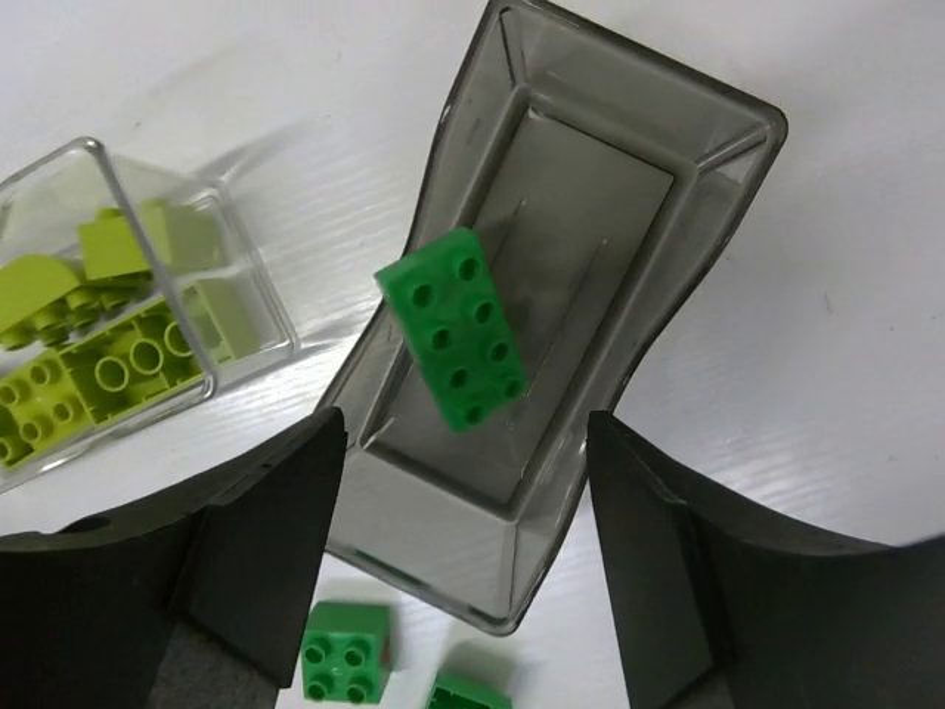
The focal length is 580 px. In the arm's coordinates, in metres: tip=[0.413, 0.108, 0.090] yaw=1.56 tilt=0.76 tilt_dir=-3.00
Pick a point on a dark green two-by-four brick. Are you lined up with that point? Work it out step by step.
Dark green two-by-four brick: at (451, 330)
Where the gripper would land if it went straight down: (475, 408)
Gap right in the picture ≈ -0.005 m
Gap up in the picture ≈ 0.023 m
Picture right, in the arm's axes = (cos(yaw), sin(yaw)) = (cos(1.56), sin(1.56)) = (0.011, 1.000)
Picture up, in the arm's axes = (-sin(yaw), cos(yaw)) = (-1.000, 0.011)
Move = gap right · picture right + gap up · picture up = -0.005 · (0.011, 1.000) + 0.023 · (-1.000, 0.011) = (-0.023, -0.005) m
New position = tip + move = (0.413, 0.108) + (-0.023, -0.005) = (0.390, 0.103) m
Length of the move = √((-0.023)² + (-0.005)²) = 0.024 m
Lined up (within 0.02 m)? 0.024 ≥ 0.02, so no
